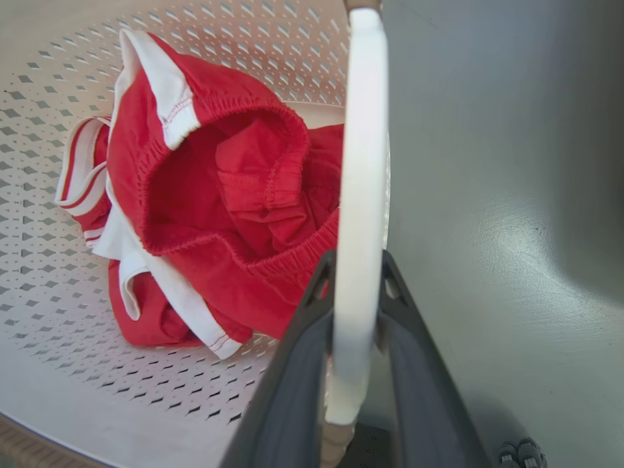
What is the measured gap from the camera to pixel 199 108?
15.6 cm

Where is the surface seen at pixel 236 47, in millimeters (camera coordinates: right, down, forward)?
(-49, -123, 212)

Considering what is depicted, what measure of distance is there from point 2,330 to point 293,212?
22.3cm

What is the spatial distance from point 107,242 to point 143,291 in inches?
2.26

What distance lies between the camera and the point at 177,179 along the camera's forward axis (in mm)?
187

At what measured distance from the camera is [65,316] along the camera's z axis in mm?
253

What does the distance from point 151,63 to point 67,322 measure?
0.201 m

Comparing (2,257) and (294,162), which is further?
(2,257)

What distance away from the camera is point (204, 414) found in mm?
180

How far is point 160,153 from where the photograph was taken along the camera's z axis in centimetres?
16.4

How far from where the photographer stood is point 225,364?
0.213m

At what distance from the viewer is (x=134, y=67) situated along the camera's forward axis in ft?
0.598

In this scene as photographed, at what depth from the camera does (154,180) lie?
177mm

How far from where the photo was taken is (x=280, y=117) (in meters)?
0.167

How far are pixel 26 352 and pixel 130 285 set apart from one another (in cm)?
7.6

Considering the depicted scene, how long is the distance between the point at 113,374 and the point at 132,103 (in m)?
0.165

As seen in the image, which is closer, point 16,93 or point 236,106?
point 236,106

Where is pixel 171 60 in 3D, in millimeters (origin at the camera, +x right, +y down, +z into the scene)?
(-70, -86, 164)

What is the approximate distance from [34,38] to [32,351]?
205mm

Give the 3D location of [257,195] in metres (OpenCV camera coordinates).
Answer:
(-0.027, -0.020, 0.166)

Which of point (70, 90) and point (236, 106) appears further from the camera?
point (70, 90)
